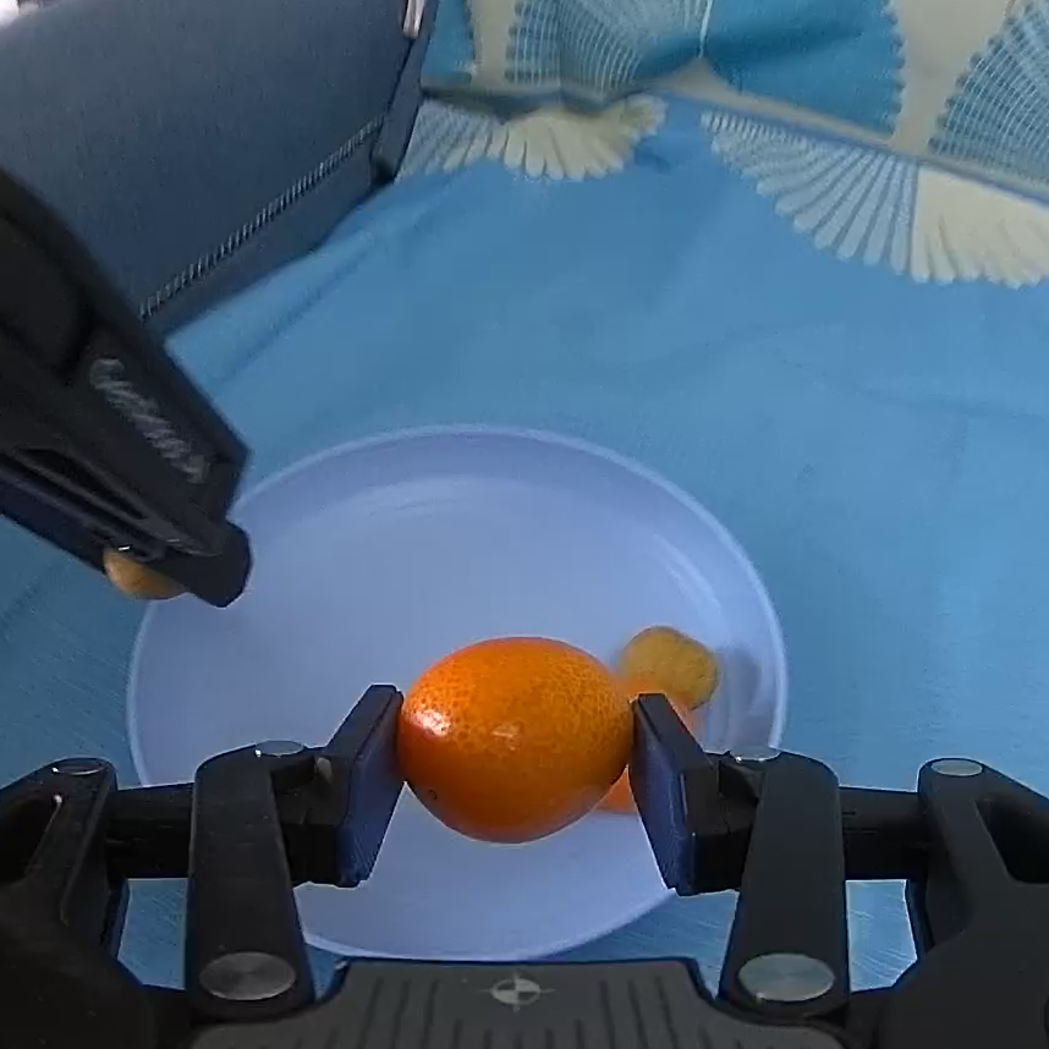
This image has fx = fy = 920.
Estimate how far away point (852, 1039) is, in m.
0.051
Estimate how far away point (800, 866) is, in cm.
7.3
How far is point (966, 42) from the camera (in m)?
0.460
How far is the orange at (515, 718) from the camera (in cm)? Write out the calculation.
Real size ≈ 2.9 cm
Opposite edges: (515, 638), (515, 842)
Apparent size = 842 - 638 = 204 px
Depth = focal length · real size / apparent size = 920 · 2.9 / 204 = 13.1 cm
